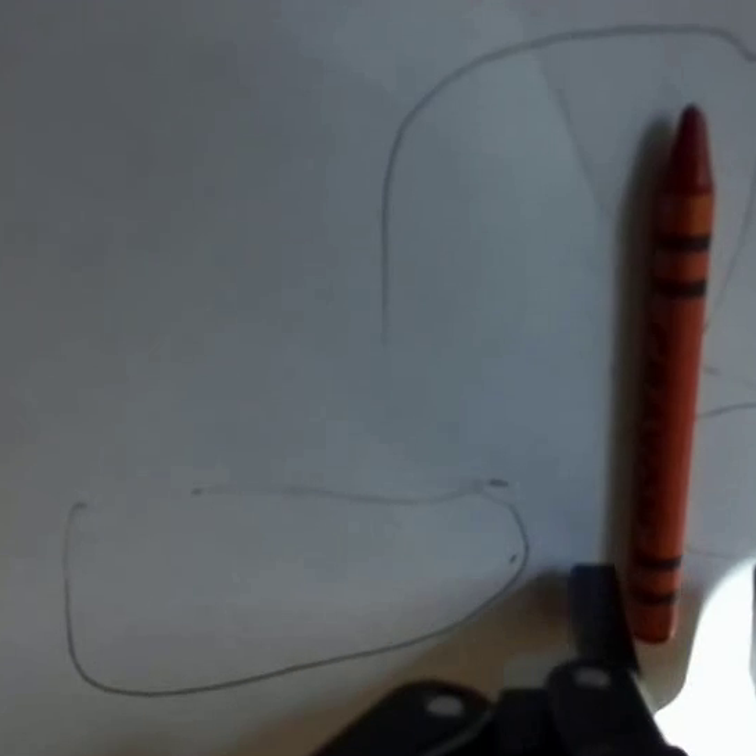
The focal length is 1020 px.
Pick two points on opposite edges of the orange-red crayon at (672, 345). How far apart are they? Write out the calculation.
Physical size ~ 8.5 cm
Edge pixels: (649, 641), (692, 106)
Size in the image = sqrt((692 - 649)**2 + (641 - 106)**2) = 537 px
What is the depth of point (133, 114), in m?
0.125
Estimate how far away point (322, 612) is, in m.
0.160
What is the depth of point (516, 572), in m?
0.165
